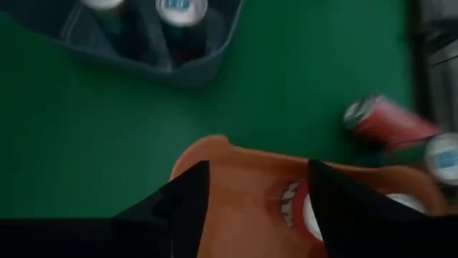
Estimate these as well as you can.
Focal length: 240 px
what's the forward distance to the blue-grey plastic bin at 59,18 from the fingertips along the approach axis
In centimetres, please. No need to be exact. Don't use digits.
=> Twenty-eight centimetres
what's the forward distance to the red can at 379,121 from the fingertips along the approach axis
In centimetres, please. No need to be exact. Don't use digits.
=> Twenty-one centimetres
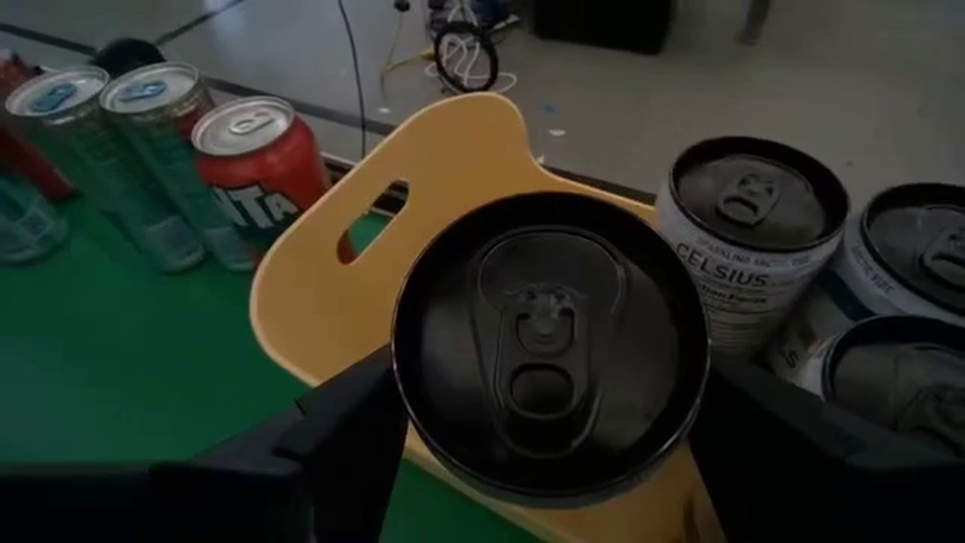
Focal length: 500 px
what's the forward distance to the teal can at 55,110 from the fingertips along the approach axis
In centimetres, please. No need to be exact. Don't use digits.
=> Eighteen centimetres
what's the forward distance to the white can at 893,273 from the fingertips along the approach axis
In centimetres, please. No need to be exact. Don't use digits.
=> Three centimetres
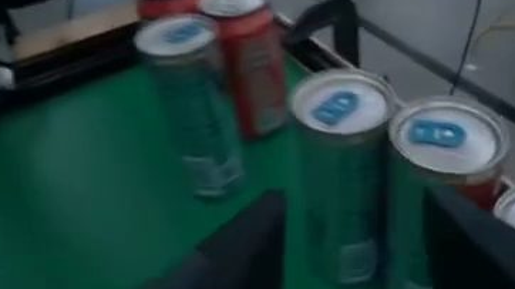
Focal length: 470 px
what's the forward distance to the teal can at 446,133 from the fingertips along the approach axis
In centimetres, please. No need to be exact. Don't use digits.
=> Ten centimetres
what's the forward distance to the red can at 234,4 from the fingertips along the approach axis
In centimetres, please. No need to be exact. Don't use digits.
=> Twenty-eight centimetres
